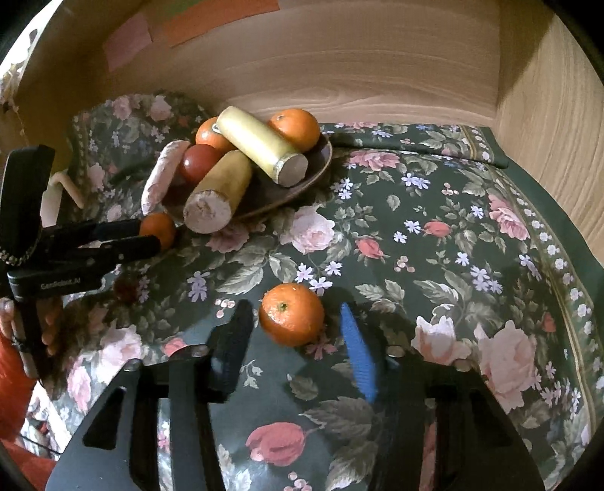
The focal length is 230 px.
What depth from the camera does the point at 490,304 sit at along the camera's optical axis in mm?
104

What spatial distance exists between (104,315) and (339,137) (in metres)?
0.330

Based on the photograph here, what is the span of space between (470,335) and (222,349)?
0.126 m

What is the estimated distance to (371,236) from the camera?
0.545ft

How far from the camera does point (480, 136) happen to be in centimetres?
21.7

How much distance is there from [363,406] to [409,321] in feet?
0.169

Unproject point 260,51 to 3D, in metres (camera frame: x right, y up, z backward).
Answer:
(-0.052, 0.292, -0.248)

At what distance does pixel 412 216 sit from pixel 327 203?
74mm

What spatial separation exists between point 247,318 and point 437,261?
0.419 feet

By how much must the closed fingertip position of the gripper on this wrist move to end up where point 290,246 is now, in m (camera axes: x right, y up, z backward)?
(-0.005, 0.039, -0.043)

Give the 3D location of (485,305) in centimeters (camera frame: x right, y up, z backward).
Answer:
(11.6, -3.4, -10.5)

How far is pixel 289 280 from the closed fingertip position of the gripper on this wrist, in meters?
0.029

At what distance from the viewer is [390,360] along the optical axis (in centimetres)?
7.0

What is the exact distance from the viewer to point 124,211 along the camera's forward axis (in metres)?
0.270

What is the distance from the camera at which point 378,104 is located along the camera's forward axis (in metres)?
0.278

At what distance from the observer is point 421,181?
19.7 cm

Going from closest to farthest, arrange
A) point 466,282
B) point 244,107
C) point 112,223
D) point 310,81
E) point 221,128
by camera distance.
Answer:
point 466,282 < point 112,223 < point 221,128 < point 310,81 < point 244,107

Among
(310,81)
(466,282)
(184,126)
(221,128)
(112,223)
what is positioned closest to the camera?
(466,282)

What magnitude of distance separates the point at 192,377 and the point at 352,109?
1.185ft

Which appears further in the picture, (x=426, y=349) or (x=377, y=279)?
(x=377, y=279)

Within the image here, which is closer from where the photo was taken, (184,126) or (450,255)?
(450,255)

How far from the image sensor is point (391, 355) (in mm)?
73

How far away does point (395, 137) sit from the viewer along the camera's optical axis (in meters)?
0.255

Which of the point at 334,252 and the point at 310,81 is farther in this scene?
the point at 310,81

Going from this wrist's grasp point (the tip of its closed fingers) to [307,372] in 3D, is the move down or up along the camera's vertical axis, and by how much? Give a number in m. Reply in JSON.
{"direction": "down", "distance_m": 0.027}

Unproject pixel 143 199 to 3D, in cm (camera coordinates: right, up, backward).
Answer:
(-15.7, 5.2, -19.9)

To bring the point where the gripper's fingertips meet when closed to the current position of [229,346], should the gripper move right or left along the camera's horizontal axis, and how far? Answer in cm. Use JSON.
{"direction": "left", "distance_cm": 2.6}
